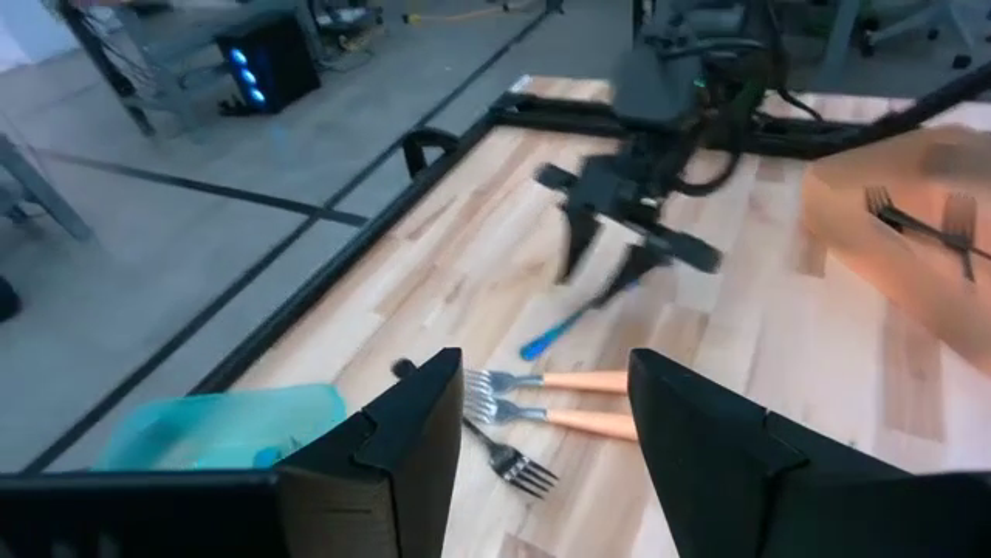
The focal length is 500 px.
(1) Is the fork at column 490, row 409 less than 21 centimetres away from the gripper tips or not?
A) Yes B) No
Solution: B
